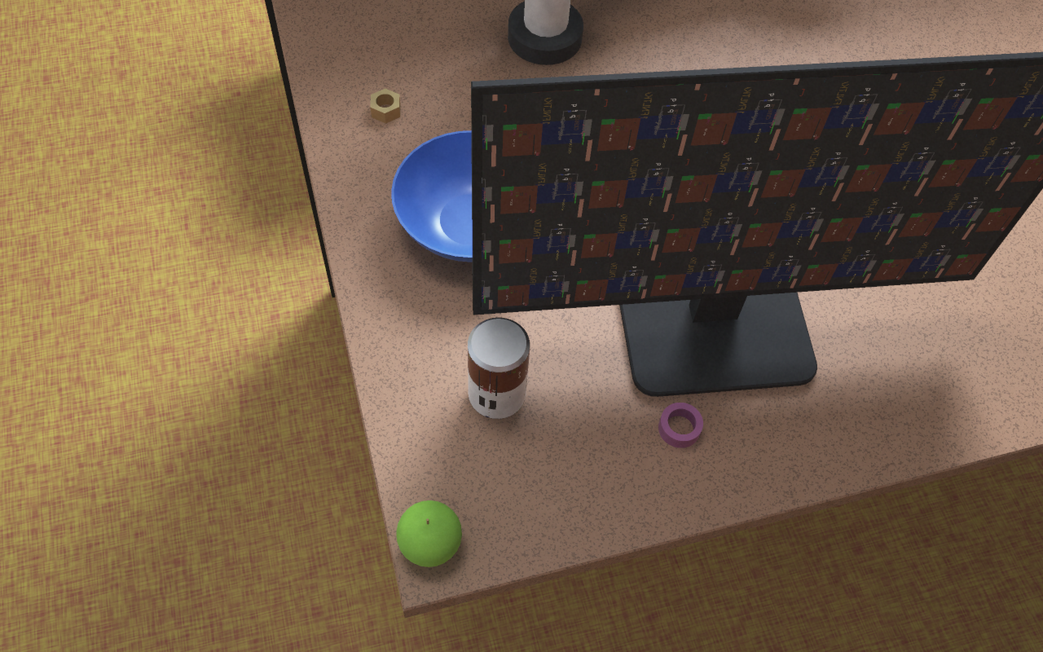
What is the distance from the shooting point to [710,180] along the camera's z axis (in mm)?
990

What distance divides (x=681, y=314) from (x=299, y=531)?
3.385ft

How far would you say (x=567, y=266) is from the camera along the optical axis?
3.585 ft

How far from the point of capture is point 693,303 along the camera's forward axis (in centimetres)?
123.4

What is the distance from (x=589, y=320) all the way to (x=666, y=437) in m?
0.18

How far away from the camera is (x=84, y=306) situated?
2.21 metres

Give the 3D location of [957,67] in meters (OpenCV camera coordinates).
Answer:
(0.373, -0.221, 0.889)

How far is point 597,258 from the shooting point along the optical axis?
108.7 centimetres

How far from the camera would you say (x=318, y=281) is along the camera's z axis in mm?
2260

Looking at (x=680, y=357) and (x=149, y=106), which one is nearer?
(x=680, y=357)

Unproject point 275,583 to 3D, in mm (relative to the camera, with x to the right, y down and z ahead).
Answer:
(-456, 477, 1923)

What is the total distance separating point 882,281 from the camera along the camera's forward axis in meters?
1.19

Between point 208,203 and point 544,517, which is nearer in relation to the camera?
point 544,517

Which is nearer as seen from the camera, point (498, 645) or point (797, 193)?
point (797, 193)

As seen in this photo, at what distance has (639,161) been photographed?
0.95 m

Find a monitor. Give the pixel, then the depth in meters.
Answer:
(745, 198), 1.021 meters

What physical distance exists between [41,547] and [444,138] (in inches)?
47.42

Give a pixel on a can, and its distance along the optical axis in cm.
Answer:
[498,367], 108.0 cm

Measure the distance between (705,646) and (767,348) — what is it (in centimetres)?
86.6
